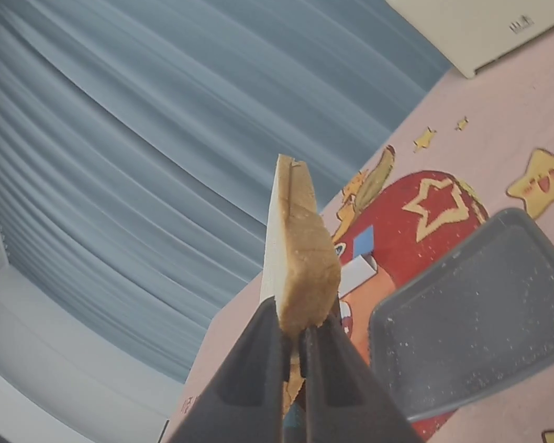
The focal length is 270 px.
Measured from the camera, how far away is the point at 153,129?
41.58 inches

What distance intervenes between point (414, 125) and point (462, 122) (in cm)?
10.9

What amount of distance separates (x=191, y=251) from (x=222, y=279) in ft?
0.802

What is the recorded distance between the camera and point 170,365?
2910 mm

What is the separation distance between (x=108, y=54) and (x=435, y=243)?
4.186ft

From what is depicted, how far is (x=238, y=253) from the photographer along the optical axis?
4.574ft

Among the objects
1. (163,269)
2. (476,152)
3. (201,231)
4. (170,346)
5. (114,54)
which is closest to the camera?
(476,152)

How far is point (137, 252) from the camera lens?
1.635m

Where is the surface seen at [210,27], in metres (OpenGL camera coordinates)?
(-0.241, 0.646, -0.766)

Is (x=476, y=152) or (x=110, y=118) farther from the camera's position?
(x=110, y=118)

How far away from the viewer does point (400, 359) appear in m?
0.187

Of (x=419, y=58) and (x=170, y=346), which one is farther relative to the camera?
(x=170, y=346)

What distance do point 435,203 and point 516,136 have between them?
0.328 ft

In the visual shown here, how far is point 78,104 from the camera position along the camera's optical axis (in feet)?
3.495

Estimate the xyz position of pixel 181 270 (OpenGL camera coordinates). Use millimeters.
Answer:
(-571, -307, -1630)

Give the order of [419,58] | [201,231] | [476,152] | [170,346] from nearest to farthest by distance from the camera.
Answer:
[476,152], [419,58], [201,231], [170,346]

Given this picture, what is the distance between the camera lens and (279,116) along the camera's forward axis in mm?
920

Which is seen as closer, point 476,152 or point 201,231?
point 476,152

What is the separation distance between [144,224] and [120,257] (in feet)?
1.579

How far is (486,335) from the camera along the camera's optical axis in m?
0.135

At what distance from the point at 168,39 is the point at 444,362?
1.114 metres

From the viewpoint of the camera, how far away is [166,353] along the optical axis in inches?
104.97

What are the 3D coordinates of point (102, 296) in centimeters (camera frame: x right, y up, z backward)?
(-153.4, -72.3, -223.5)
